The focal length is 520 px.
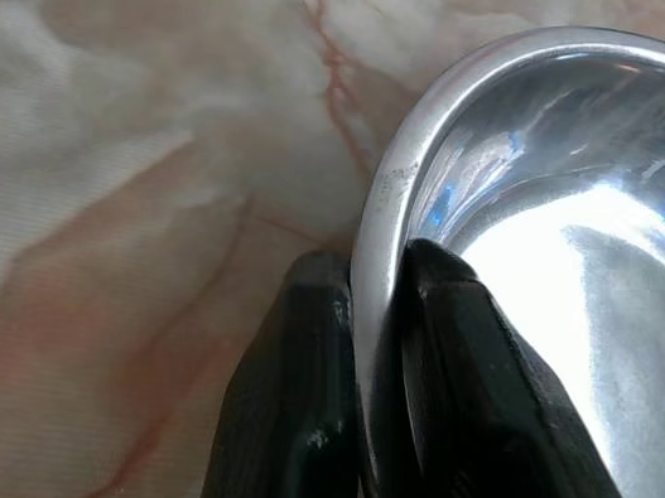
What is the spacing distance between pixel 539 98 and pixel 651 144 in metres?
0.04

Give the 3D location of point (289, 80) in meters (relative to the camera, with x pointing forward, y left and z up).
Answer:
(0.149, 0.013, 0.050)

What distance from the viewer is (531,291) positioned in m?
0.13

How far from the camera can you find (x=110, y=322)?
4.21 inches

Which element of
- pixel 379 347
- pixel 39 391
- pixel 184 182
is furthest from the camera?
pixel 184 182

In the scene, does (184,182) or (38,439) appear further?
(184,182)

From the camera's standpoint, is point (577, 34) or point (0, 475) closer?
point (0, 475)

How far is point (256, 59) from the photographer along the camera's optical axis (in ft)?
0.49

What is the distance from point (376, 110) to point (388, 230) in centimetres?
7.4

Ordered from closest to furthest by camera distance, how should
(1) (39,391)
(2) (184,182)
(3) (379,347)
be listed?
(3) (379,347) → (1) (39,391) → (2) (184,182)

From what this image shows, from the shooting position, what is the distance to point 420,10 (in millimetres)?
179

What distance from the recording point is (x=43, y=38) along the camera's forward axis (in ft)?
0.44

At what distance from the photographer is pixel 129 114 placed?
130 millimetres

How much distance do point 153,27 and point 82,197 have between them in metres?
0.06

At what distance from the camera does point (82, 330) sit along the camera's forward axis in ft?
0.34

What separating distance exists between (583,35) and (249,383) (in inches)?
4.13

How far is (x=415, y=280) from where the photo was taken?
0.08m

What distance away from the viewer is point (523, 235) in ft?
0.46

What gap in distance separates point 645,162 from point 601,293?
3.9 cm

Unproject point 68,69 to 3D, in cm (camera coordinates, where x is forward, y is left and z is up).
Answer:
(13.1, 6.9, 4.7)

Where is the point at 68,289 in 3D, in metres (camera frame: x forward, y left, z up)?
(0.108, 0.056, -0.009)

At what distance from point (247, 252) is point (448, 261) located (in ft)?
0.18
